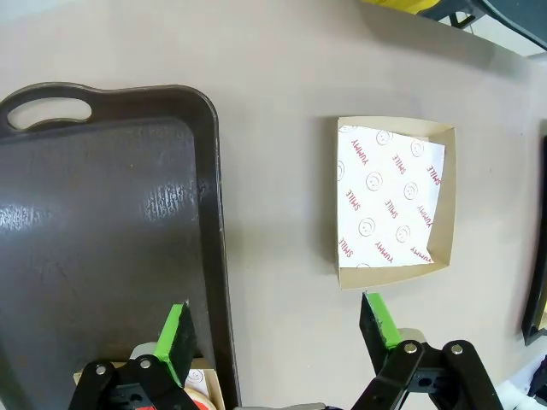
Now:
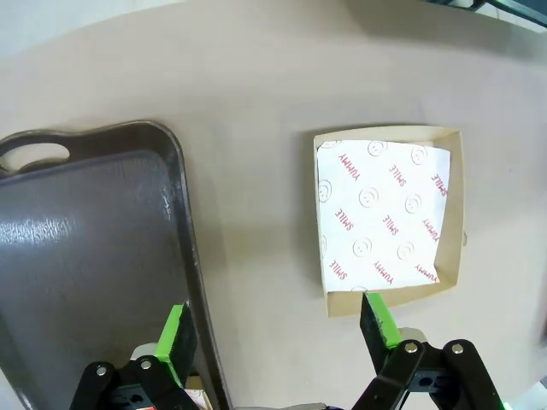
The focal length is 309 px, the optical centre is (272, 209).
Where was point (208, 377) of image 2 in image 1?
[212, 360]
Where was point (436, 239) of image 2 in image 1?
[429, 224]
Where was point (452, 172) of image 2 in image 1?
[446, 163]
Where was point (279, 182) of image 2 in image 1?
[298, 160]
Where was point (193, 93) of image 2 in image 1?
[224, 69]
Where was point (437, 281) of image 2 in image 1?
[431, 262]
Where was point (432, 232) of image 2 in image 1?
[426, 218]
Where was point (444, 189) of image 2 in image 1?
[438, 179]
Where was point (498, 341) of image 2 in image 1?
[479, 328]
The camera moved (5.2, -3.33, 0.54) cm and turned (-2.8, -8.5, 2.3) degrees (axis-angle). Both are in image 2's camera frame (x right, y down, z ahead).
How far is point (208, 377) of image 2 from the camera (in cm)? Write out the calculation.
Same point in image 1: (212, 360)
Lens distortion: too large to triangulate
Estimated depth ≈ 26.7 cm
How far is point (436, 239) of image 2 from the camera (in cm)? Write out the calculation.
Same point in image 1: (429, 224)
Lens distortion: too large to triangulate
Estimated depth ≈ 26.6 cm
